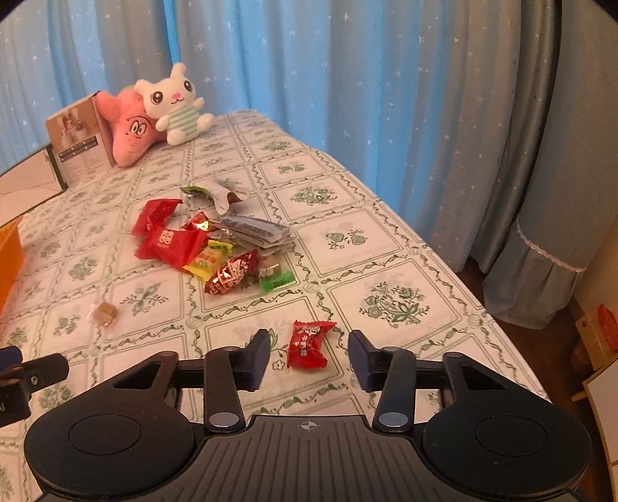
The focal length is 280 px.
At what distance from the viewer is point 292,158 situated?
0.425m

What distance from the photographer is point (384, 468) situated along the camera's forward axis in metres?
0.042

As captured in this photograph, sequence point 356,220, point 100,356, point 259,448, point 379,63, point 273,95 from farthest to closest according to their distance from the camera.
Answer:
point 273,95
point 379,63
point 356,220
point 100,356
point 259,448

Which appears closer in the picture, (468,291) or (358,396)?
(358,396)

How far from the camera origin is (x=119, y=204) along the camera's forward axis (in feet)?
1.245

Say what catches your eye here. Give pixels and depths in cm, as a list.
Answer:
- counter [394,247]: 26.6 cm
- small red candy [308,344]: 18.1 cm

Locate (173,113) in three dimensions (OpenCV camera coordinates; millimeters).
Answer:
(-282, -321, 496)

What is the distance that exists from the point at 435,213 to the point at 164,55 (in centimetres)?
113.3

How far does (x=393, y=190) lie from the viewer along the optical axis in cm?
104.9

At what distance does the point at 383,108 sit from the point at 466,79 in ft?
1.086

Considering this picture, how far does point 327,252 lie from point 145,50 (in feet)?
2.490

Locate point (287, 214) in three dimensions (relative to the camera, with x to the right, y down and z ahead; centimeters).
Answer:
(-2.3, -5.8, 31.6)

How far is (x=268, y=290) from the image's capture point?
23.7cm

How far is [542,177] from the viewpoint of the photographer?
74.3cm

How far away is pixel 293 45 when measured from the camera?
0.644 meters

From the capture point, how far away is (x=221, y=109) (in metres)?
0.710

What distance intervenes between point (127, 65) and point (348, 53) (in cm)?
65.5

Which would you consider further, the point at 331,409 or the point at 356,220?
the point at 356,220
